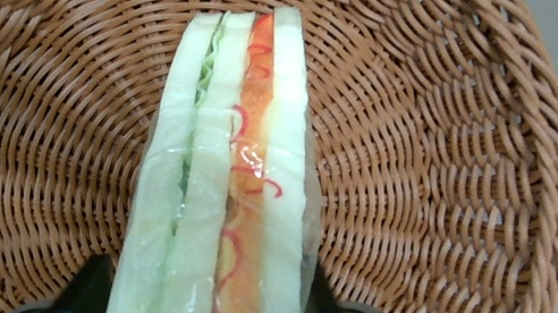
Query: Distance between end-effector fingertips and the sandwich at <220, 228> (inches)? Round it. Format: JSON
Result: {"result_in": 2}
